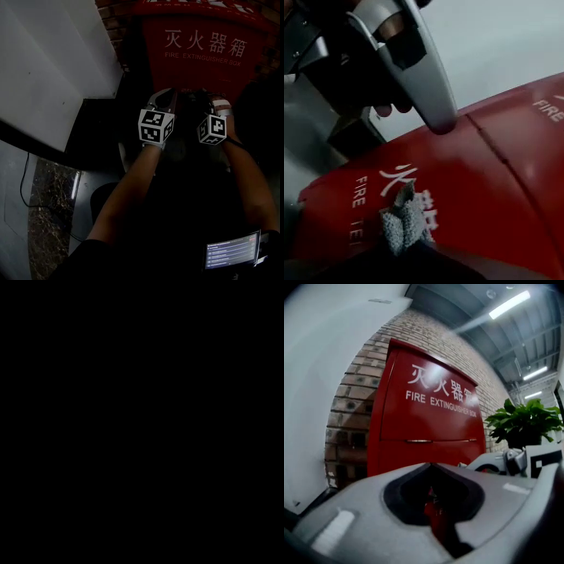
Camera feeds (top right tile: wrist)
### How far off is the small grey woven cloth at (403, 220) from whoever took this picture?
About 9.4 cm from the camera.

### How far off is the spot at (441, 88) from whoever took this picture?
About 9.4 cm from the camera.

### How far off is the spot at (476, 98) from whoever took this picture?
About 45.2 cm from the camera.

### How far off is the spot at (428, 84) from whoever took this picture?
About 9.1 cm from the camera.

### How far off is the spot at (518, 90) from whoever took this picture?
About 19.0 cm from the camera.

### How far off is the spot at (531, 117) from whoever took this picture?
About 14.5 cm from the camera.

